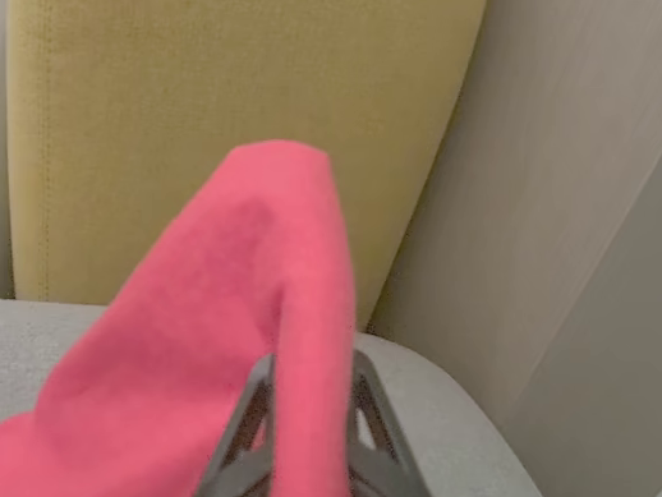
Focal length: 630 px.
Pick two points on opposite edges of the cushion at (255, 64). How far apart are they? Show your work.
Real span ~ 30.2 cm
Opposite edges: (8, 58), (467, 70)
Apparent span = sqrt((467 - 8)**2 + (70 - 58)**2) = 459 px
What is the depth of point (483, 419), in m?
0.395
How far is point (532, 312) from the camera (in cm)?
41.8
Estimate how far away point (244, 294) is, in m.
0.116
